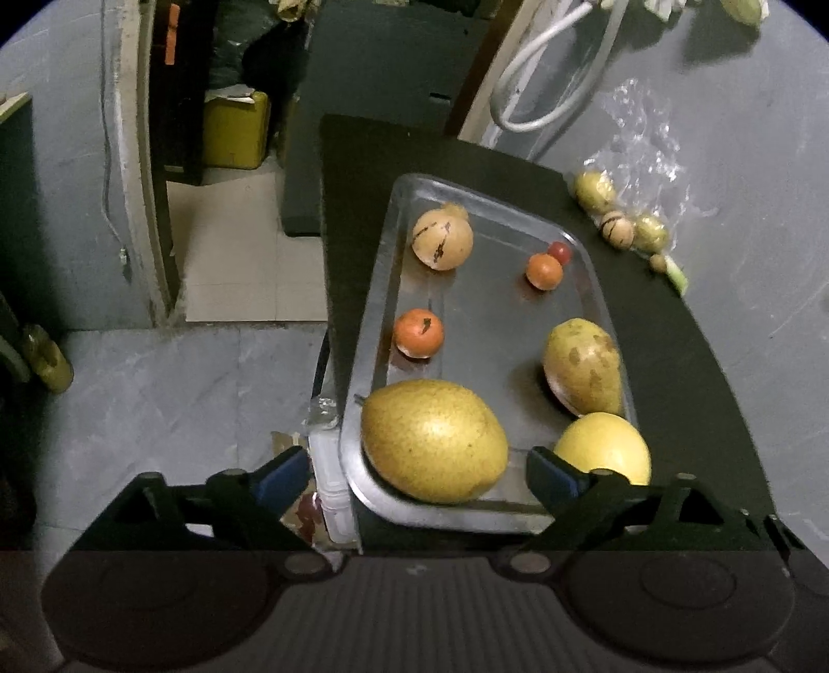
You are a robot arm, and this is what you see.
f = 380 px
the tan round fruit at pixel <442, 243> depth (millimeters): 264
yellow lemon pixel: <604, 448>
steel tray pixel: <373, 290>
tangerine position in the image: <418, 333>
